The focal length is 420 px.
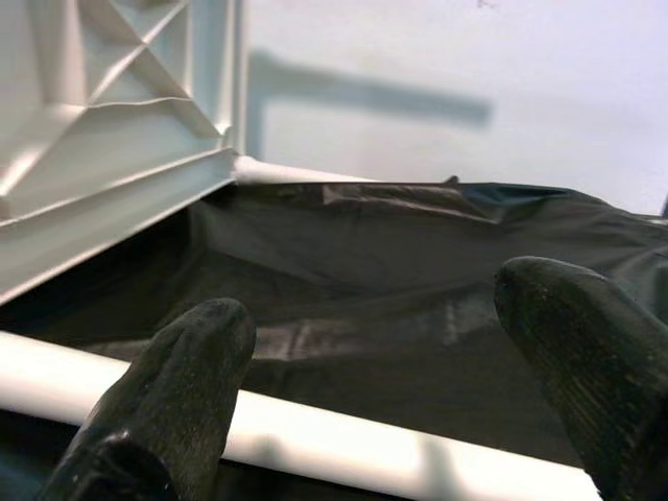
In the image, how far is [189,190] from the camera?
20.43 inches

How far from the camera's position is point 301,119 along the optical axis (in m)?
0.766

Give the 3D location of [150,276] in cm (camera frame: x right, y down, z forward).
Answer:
(-14.3, 2.2, 32.8)

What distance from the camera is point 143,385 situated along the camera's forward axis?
0.217 ft

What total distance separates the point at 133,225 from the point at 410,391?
319 mm

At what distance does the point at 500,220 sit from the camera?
20.74 inches

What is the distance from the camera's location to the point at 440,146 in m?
0.736

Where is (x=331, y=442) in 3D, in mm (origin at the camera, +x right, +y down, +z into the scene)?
(-2, 77, 169)

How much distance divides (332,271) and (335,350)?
0.126m

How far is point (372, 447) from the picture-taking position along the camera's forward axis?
0.550 feet

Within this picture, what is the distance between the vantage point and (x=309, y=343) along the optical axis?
268mm

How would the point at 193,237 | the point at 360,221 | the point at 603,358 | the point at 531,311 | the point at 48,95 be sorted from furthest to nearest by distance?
the point at 360,221
the point at 193,237
the point at 48,95
the point at 531,311
the point at 603,358

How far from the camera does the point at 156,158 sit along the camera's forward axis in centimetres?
43.4

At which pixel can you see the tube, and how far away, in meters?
(346, 443), 0.169 meters

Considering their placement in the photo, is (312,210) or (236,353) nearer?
(236,353)

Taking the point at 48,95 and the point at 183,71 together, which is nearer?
the point at 48,95

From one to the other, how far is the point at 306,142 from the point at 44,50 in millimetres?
516
